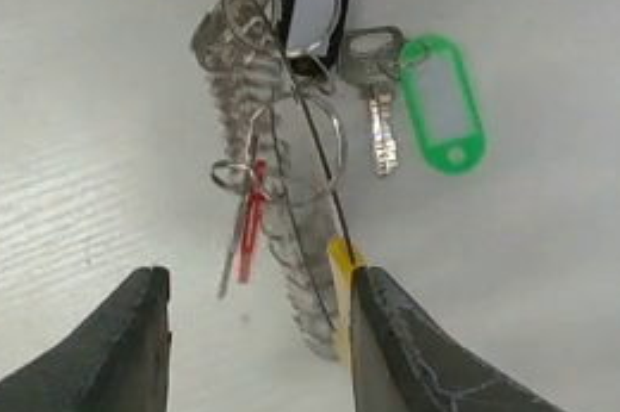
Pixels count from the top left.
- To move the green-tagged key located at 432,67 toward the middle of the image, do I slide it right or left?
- left
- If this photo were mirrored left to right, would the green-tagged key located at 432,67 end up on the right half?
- no
